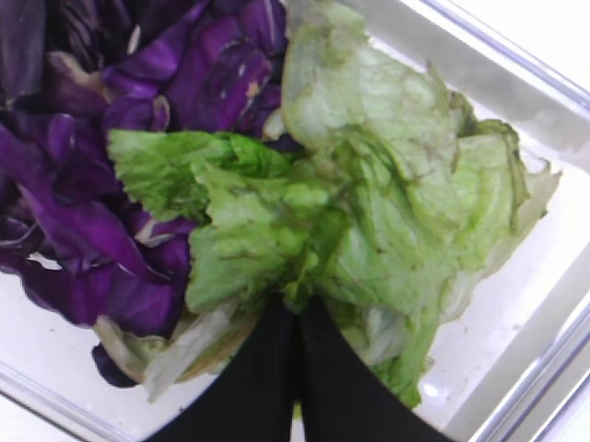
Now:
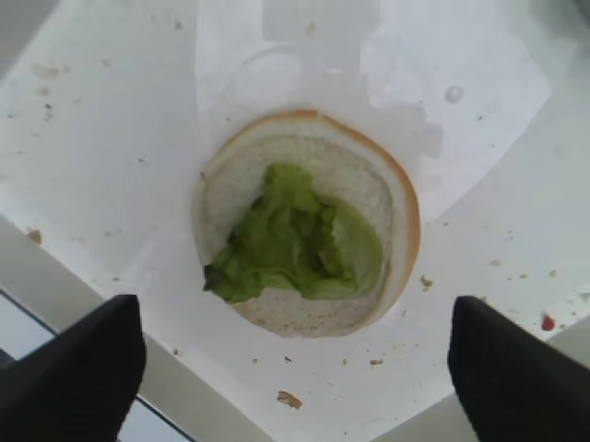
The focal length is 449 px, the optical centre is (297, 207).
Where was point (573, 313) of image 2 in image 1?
out of view
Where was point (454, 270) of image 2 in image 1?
out of view
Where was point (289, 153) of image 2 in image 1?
out of view
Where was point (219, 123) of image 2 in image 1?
out of view
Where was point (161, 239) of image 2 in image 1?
out of view
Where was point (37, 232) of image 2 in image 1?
out of view
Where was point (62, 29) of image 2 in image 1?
out of view
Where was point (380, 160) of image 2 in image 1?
out of view
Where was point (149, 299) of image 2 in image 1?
out of view
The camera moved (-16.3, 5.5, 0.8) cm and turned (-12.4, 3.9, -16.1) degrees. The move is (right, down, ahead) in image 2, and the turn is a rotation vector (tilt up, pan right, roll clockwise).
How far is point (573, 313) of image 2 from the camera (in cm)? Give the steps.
Match in image 1: out of view, so can't triangulate
Estimated depth: about 20.0 cm
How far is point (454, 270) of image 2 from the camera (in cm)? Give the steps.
Match in image 1: out of view, so can't triangulate
Estimated depth: about 19.4 cm
